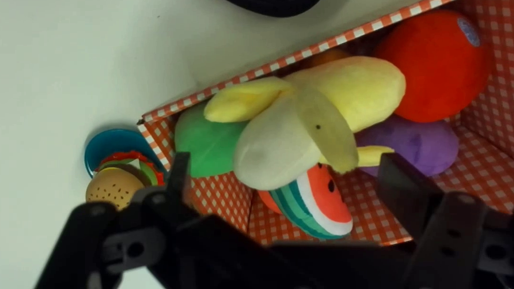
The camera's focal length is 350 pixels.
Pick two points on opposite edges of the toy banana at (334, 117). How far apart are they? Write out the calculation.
Actual size: about 10.3 cm
Edge pixels: (238, 140), (399, 102)
Size in the image = sqrt((399 - 238)^2 + (140 - 102)^2) = 165 px
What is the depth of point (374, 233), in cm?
29.0
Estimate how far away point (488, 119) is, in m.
0.28
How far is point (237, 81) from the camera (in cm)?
23.1
